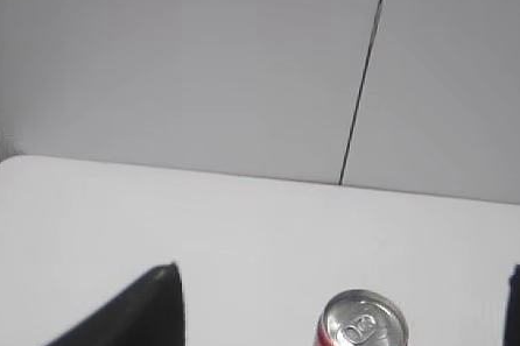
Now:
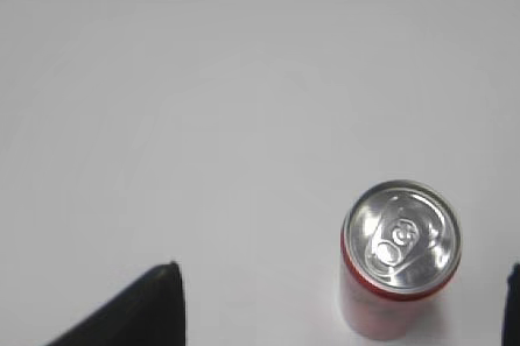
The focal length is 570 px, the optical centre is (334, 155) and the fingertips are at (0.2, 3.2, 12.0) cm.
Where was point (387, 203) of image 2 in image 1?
[356, 304]
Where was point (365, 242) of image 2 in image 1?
[337, 327]
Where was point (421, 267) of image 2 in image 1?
out of view
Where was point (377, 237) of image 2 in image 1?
[346, 324]
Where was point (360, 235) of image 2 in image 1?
[334, 323]
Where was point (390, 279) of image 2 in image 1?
out of view
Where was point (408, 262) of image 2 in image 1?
[368, 344]
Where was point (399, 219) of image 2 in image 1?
[363, 314]
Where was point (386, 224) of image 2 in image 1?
[354, 317]
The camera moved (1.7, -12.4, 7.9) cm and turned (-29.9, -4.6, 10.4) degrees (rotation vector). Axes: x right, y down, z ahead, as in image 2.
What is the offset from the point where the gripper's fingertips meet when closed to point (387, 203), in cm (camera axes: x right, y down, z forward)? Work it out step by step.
Same point in image 1: (356, 304)
Lens distortion: small
With the camera's turn undone = (356, 304) rotated by (29.9, 4.6, -10.4) degrees = (402, -10)
Parallax in y = -10 - 203 = -213 px
Pixels from centre = -10 - 155 = -165 px
Depth = (focal length * move down - pixels from centre * move ahead) / parallax = (570 * (-12.4) - (-165) * 7.9) / (-213) = (-7068 - (-1303.5)) / (-213) = -5764.5 / (-213) = 27.1 cm
Right of the camera = (x - centre x) * depth / focal length = (387 - 334) * 27.1 / 570 = 2.5 cm
Down from the camera = (y - centre y) * depth / focal length = (203 - 155) * 27.1 / 570 = 2.3 cm
Offset = (right, down, depth) - fingertips = (2.5, 2.3, 27.1) - (0.2, 3.2, 12.0) = (2.3, -0.9, 15.1) cm
Would closing now pinch that exact spot? no
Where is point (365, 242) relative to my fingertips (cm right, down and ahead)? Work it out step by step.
Same point in image 1: (337, 327)
Lens distortion: small
With the camera's turn undone = (337, 327) rotated by (29.9, 4.6, -10.4) degrees = (387, 16)
Parallax in y = 16 - 242 = -226 px
Pixels from centre = 16 - 155 = -139 px
Depth = (focal length * move down - pixels from centre * move ahead) / parallax = (570 * (-12.4) - (-139) * 7.9) / (-226) = (-7068 - (-1098.1)) / (-226) = -5969.9 / (-226) = 26.4 cm
Right of the camera = (x - centre x) * depth / focal length = (365 - 334) * 26.4 / 570 = 1.4 cm
Down from the camera = (y - centre y) * depth / focal length = (242 - 155) * 26.4 / 570 = 4.0 cm
Offset = (right, down, depth) - fingertips = (1.4, 4.0, 26.4) - (0.2, 3.2, 12.0) = (1.2, 0.8, 14.4) cm
Would closing now pinch that exact spot? no
